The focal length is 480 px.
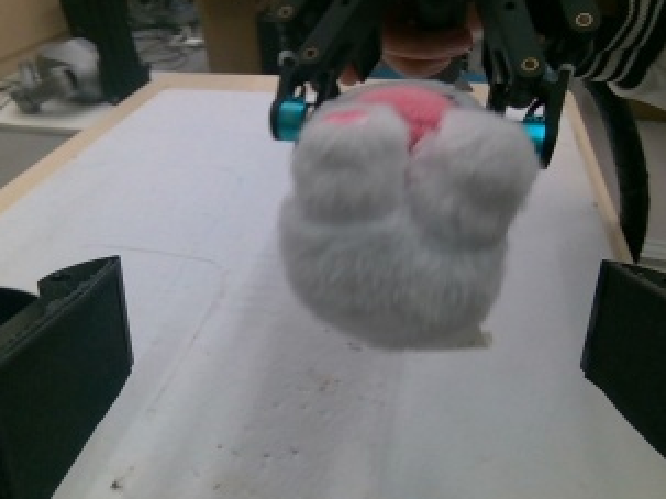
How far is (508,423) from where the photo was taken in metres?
0.247

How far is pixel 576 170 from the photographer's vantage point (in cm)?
44.1

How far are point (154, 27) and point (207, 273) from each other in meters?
3.638

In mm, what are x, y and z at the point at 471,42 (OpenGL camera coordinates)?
(60, 90, -210)

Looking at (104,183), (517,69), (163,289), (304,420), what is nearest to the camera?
(517,69)

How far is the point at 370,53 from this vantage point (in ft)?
0.634

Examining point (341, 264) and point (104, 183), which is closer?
point (341, 264)

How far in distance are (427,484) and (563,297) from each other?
6.34 inches

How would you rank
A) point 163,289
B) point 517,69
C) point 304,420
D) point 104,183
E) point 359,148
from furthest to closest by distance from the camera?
point 104,183, point 163,289, point 304,420, point 517,69, point 359,148

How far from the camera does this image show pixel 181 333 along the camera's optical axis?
11.70 inches

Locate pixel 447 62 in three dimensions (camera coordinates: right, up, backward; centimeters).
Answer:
(5.3, 8.8, -22.5)

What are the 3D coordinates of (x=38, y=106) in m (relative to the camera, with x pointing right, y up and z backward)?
(-1.399, 0.679, -2.168)

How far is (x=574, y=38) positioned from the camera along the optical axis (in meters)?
0.159

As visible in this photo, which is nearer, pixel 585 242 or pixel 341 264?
pixel 341 264

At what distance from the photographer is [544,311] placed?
1.008ft

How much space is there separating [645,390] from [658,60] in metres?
0.239

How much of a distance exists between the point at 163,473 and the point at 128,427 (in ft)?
0.115

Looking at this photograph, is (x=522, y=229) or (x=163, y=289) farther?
(x=522, y=229)

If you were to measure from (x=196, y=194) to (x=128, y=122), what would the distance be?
20.4cm

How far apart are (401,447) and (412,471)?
0.042 ft

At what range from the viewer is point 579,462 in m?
0.231

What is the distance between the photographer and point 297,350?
0.937 ft

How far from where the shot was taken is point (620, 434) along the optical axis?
9.51 inches
